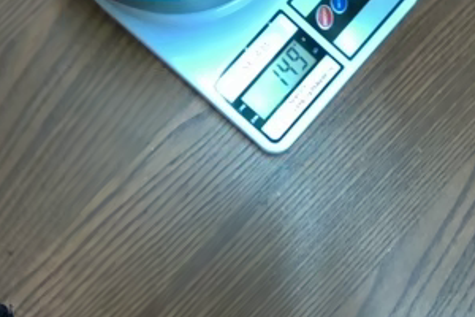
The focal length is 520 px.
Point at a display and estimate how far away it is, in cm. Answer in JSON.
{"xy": [293, 62], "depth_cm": 32.9}
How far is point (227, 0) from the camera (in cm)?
29.4
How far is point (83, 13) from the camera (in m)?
0.35
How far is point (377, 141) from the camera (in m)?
0.34
